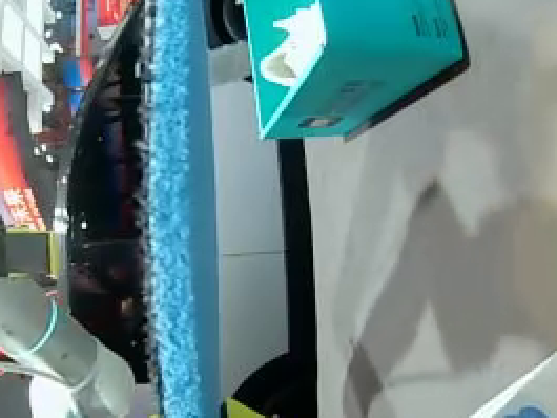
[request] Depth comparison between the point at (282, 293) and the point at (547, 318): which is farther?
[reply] point at (282, 293)
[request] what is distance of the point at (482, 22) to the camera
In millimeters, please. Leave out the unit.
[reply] 338
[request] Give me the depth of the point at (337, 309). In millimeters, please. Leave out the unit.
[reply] 817
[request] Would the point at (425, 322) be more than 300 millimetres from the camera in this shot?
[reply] yes
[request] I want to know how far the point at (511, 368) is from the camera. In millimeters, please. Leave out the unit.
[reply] 329
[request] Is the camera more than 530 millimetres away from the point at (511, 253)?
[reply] no
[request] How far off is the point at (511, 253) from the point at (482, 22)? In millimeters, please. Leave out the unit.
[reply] 197
